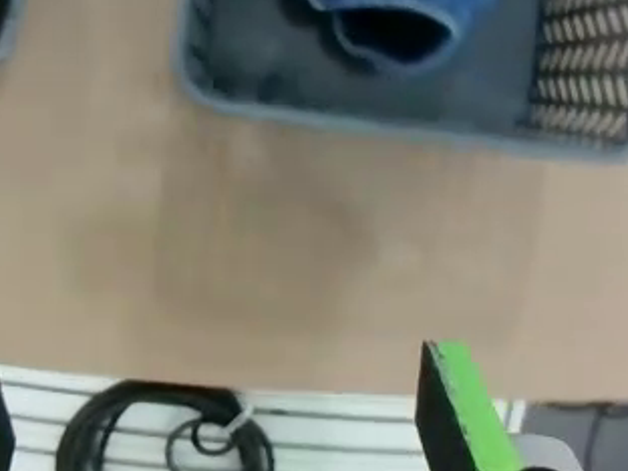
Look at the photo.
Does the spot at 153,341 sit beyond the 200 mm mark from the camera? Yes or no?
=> yes
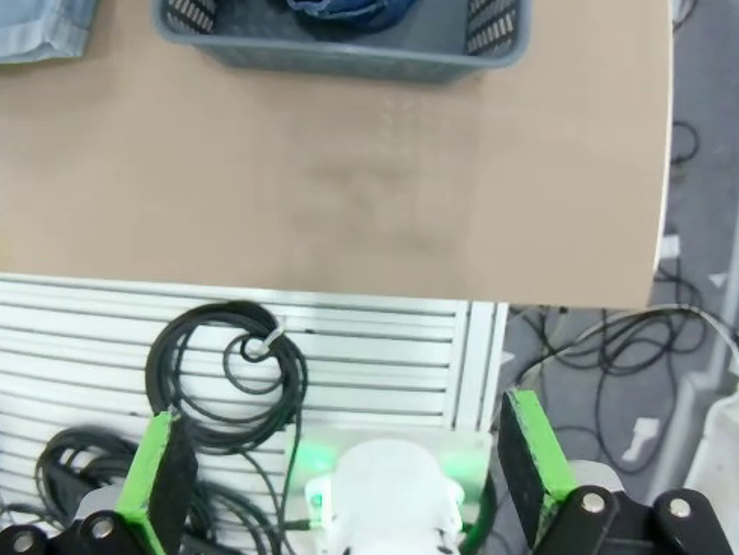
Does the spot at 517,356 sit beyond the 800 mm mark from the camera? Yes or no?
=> yes
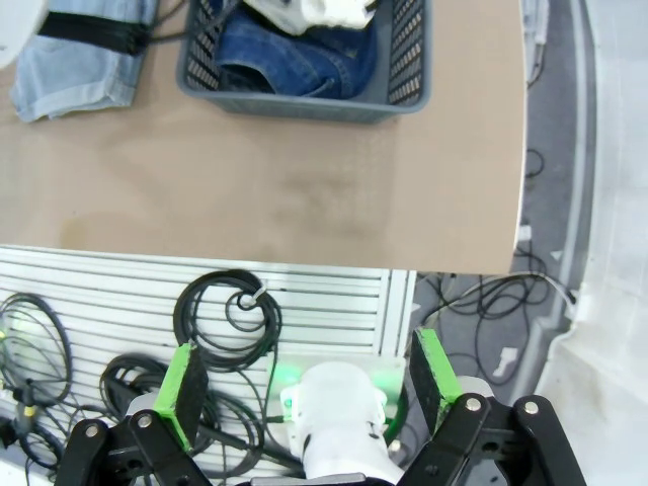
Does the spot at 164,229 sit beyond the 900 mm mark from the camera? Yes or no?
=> no
